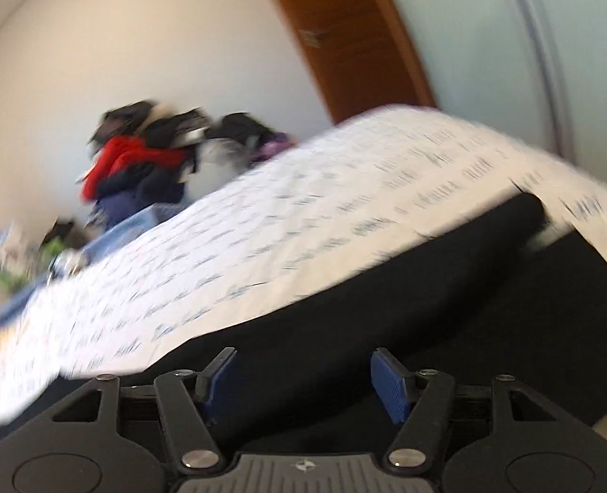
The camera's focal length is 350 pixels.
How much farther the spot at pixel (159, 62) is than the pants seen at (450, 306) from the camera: 6.2 ft.
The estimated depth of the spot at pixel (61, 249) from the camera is 7.3 ft.
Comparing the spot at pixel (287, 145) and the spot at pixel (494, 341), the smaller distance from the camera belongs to the spot at pixel (494, 341).
